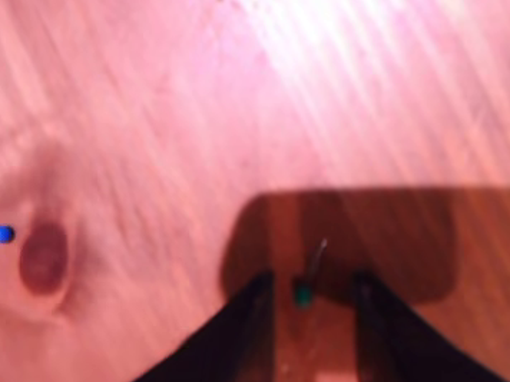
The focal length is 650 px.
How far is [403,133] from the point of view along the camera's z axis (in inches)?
5.12

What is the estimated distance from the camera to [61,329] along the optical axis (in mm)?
149

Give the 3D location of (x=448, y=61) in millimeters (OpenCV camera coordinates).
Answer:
(39, -26, 127)

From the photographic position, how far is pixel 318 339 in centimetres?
13.8

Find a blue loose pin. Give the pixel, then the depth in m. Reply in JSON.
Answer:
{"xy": [2, 234], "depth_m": 0.147}

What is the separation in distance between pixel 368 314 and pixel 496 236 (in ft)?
0.12

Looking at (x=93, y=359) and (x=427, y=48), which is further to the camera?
(x=93, y=359)

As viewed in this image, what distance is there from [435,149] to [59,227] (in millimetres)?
83

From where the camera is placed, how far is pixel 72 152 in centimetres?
14.4

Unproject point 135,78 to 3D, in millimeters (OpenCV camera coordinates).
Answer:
(-26, -24, 139)

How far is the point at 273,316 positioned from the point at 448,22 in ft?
0.22

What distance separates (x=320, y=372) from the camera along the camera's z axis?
139 mm

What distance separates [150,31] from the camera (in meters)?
0.14

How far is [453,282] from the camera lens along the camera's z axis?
0.432 ft

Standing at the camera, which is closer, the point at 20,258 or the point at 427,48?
the point at 427,48

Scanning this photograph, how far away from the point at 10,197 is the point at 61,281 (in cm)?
2.2

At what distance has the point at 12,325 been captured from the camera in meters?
0.15

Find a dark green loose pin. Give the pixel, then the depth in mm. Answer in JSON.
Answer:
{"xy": [305, 294], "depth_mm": 136}
